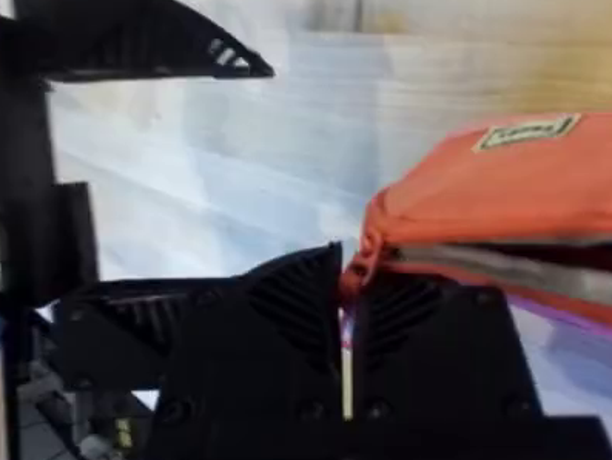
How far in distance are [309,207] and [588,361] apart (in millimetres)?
188

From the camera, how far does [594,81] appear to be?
232 millimetres

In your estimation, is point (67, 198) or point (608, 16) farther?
point (67, 198)

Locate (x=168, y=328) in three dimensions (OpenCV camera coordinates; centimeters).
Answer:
(-6.1, 4.3, 25.8)

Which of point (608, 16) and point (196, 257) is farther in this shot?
point (196, 257)

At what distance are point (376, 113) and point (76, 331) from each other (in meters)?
0.190

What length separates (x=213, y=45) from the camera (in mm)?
237

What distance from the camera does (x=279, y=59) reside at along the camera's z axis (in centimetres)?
36.8

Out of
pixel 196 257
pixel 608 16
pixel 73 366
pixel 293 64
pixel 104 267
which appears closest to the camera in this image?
pixel 608 16

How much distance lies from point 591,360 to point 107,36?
9.95 inches

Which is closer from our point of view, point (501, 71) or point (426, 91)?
point (501, 71)

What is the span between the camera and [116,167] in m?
0.542

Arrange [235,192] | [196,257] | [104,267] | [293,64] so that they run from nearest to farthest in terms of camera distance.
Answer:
[293,64] → [235,192] → [196,257] → [104,267]

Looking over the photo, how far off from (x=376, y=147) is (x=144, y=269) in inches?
11.70

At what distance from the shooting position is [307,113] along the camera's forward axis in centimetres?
35.7

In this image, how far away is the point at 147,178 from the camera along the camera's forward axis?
1.661 feet

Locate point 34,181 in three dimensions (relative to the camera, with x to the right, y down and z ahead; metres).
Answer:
(-0.113, -0.021, 0.242)

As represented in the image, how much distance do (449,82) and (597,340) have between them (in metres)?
0.142

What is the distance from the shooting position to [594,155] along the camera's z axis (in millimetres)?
193

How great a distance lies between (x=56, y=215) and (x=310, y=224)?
0.161 meters

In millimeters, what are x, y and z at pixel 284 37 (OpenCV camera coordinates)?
(-14, -124, 362)

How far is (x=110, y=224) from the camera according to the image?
56.9 cm

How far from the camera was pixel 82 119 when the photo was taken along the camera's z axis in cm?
57.8
